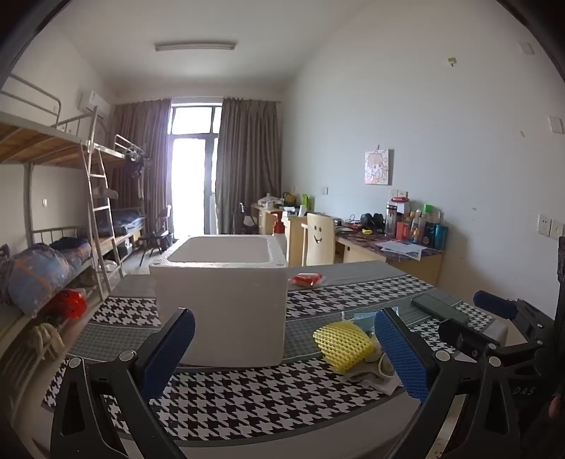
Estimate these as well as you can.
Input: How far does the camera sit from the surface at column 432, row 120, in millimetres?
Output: 1014 millimetres
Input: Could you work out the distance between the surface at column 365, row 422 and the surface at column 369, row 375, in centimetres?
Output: 7.5 centimetres
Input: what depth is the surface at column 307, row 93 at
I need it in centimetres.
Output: 263.2 centimetres
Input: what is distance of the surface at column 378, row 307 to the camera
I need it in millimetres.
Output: 461 millimetres
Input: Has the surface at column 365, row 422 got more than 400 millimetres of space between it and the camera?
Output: nope
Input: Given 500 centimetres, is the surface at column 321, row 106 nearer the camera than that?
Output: yep
